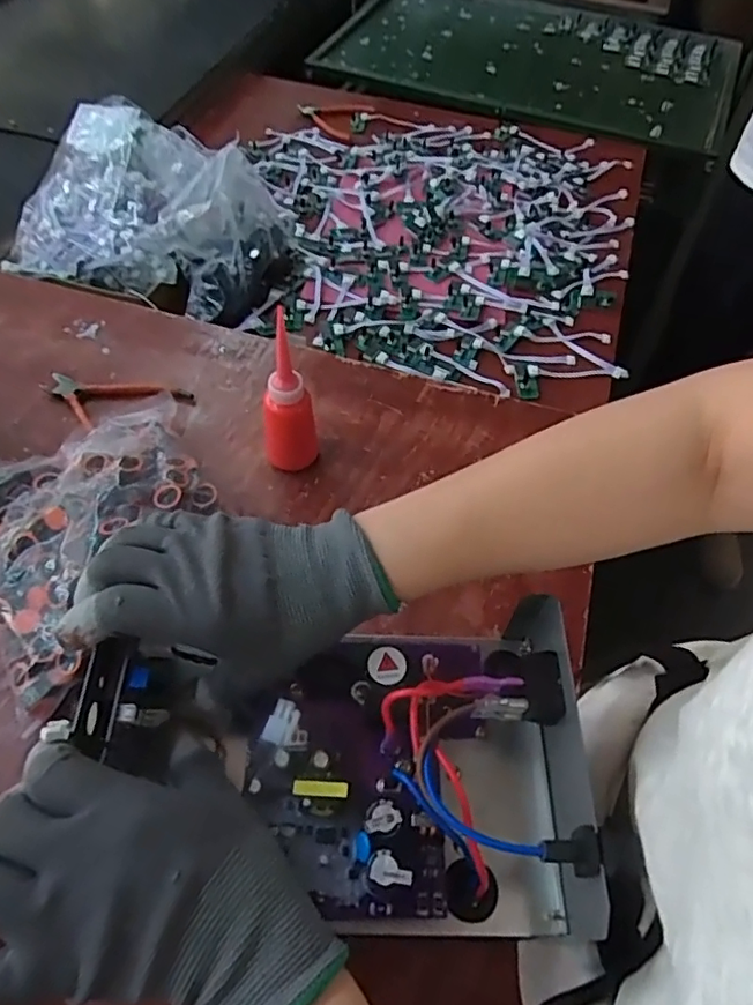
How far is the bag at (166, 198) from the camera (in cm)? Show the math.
Opposite edges: (41, 179), (289, 257)
Real span ≈ 35.2 cm
Span in the image = √((289 - 41)² + (257 - 179)²) = 260 px
Focal length ≈ 640 px
Depth = focal length · real span / span in the image = 640 · 35.2 / 260 = 86.6 cm
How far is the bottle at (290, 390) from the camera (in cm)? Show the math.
Opposite edges: (278, 306), (297, 472)
Real span ≈ 14.8 cm
Span in the image = √((297 - 278)² + (472 - 306)²) = 167 px
Depth = focal length · real span / span in the image = 640 · 14.8 / 167 = 56.7 cm
